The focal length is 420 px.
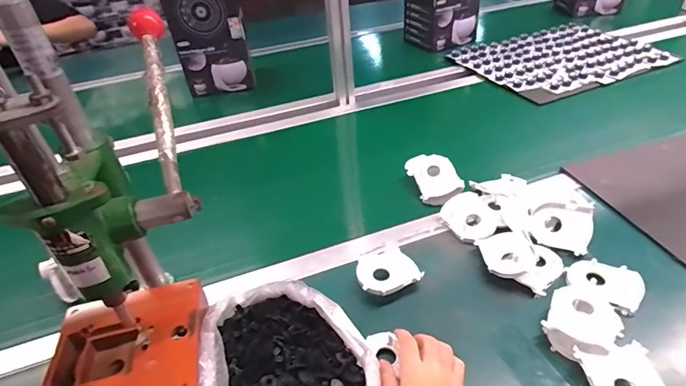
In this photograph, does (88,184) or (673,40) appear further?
(673,40)

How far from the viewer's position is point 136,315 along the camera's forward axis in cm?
46.9

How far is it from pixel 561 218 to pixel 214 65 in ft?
2.777

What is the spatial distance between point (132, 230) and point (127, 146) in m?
0.614

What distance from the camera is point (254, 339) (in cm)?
46.8

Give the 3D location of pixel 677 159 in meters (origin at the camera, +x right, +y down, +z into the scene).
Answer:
(0.577, -0.058, 0.716)

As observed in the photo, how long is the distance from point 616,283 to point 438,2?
86.2 centimetres

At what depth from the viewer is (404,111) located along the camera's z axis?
1.028 m

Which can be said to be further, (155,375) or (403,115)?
(403,115)

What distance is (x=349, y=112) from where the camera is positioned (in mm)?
1009

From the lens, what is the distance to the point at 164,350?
437 mm

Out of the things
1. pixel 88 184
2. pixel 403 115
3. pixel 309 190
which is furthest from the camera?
pixel 309 190

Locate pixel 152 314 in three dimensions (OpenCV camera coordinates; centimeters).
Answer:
(-21.2, 13.5, 46.7)

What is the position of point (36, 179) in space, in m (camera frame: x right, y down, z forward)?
(-0.225, -0.010, 0.311)

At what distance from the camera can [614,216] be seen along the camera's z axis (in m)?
0.635

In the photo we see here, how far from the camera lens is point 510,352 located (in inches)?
19.09

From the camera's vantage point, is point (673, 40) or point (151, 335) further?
point (673, 40)

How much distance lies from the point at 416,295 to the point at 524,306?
13.4 centimetres

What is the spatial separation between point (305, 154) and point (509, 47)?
628mm

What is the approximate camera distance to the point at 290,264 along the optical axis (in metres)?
0.621

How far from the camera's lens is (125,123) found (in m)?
2.071

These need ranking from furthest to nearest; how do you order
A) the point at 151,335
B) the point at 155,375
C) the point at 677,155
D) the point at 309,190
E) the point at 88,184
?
the point at 309,190 > the point at 677,155 > the point at 151,335 > the point at 155,375 > the point at 88,184

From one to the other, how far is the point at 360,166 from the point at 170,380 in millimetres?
775
